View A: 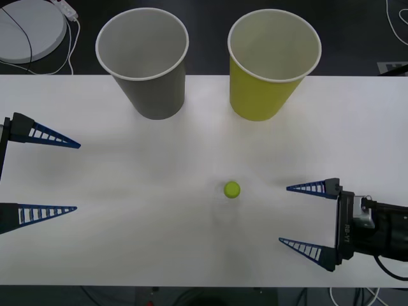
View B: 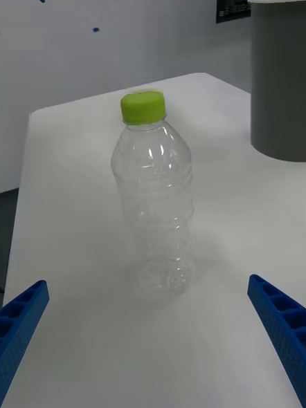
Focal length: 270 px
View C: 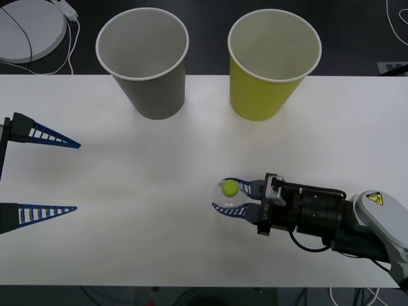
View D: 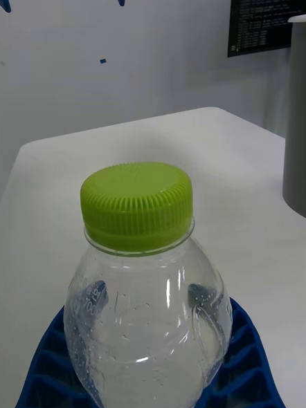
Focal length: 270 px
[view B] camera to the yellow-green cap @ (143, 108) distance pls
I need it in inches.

7.1

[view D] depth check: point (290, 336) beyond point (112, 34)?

no

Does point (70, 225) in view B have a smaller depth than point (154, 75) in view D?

yes

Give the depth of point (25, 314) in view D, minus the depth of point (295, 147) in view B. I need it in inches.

-6.4

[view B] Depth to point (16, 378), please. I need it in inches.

9.5

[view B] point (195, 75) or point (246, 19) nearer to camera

point (195, 75)

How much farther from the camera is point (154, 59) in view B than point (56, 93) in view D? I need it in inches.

9.3

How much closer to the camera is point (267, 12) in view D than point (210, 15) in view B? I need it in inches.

15.0

